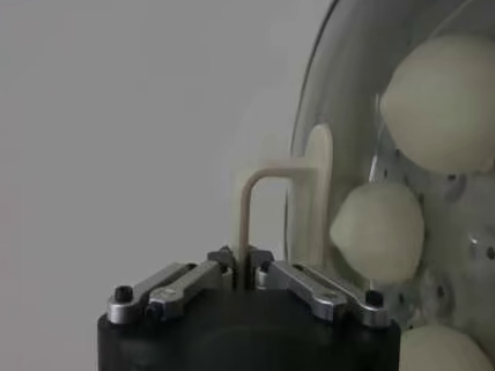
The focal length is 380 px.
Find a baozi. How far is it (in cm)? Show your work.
Location: (455, 104)
Edge pixels: (421, 168), (488, 40)
Apparent size = √((488 - 421)² + (168 - 40)²) = 144 px
Real size ≈ 7.5 cm
Depth = focal length × real size / apparent size = 380 × 7.5 / 144 = 19.8 cm
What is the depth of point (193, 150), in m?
0.500
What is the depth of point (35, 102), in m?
0.474
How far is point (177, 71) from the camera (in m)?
0.491
